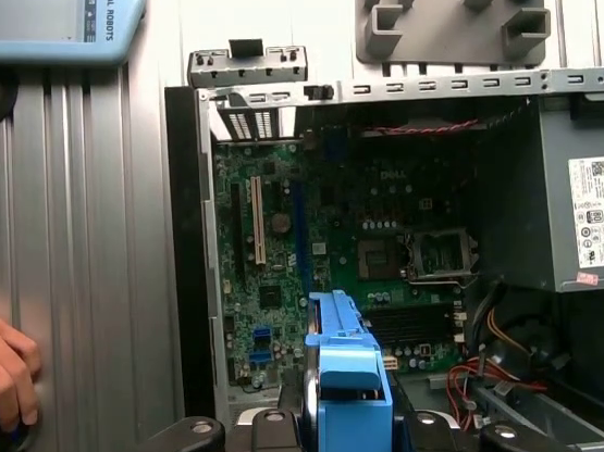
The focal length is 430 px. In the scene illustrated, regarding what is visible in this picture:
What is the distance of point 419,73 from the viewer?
46.0 cm

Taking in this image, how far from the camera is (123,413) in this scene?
1.440 ft

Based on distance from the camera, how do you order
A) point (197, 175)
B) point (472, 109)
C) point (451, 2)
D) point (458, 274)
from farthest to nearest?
point (451, 2), point (458, 274), point (472, 109), point (197, 175)

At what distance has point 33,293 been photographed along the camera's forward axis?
43.9 cm

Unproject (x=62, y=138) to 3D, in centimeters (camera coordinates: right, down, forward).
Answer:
(-24.8, -9.1, 44.3)

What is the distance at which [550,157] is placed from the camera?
30.2 centimetres

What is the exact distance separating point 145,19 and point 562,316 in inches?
21.24

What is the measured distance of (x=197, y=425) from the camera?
0.106m

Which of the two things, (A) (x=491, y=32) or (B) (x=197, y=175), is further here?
(A) (x=491, y=32)

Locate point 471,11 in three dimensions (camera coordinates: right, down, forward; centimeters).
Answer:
(18.3, -23.2, 45.8)

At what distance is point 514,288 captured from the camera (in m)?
0.451

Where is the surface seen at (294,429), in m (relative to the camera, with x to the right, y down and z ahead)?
(-0.002, 0.050, 0.105)

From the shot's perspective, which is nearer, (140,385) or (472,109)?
(472,109)

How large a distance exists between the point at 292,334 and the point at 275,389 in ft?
0.190

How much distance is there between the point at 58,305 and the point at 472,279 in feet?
1.370

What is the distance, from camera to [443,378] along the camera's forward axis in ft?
1.448

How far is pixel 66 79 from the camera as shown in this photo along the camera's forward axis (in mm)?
444

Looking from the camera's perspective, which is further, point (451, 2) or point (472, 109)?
point (451, 2)

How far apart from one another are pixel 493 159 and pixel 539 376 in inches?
8.96

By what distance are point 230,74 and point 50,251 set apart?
0.907 ft

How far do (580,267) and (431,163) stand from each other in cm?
17.8

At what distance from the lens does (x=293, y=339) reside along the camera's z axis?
429mm

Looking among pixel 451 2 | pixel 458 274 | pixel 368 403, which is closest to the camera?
pixel 368 403
